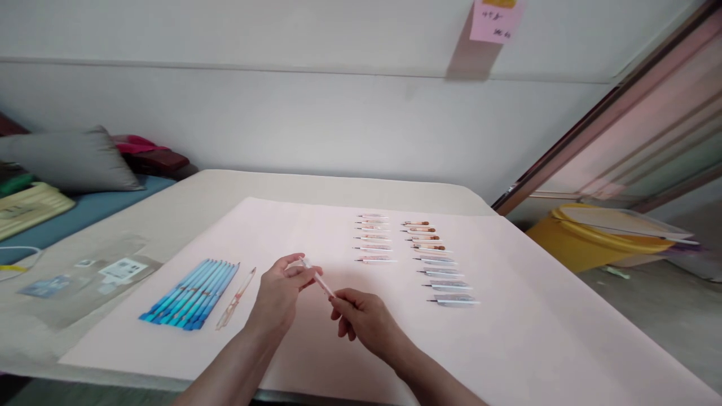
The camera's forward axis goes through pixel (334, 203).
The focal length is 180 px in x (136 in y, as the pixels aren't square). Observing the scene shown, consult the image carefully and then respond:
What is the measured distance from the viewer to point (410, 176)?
33.13 inches

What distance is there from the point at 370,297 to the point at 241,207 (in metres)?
0.530

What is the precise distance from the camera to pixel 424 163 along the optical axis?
80.0 centimetres

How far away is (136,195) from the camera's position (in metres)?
0.669

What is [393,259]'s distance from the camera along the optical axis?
45.1 centimetres

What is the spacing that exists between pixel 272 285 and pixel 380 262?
28.3cm

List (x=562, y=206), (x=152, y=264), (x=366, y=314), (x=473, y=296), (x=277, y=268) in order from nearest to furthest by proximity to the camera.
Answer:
1. (x=366, y=314)
2. (x=277, y=268)
3. (x=473, y=296)
4. (x=152, y=264)
5. (x=562, y=206)

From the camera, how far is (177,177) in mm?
815

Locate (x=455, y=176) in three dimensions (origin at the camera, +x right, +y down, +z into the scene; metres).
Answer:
(0.580, -0.174, 0.858)

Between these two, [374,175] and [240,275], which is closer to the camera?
[240,275]

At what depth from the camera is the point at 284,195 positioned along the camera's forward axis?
26.02 inches

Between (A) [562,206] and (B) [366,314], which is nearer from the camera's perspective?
(B) [366,314]

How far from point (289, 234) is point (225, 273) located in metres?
0.187

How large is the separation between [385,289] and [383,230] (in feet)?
0.689

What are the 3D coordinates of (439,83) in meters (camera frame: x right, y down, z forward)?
(0.350, -0.538, 0.599)

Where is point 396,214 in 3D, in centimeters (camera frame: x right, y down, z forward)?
(20.9, 5.0, 61.0)

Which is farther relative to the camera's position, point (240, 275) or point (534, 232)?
point (534, 232)

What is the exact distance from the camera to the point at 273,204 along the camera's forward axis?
2.047ft

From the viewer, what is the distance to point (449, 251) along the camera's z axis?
481 millimetres

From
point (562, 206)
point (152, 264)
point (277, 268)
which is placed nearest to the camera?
point (277, 268)

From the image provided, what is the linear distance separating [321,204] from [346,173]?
295mm

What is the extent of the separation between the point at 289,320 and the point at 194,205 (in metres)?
0.588

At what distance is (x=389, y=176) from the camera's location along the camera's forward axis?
84.1 cm
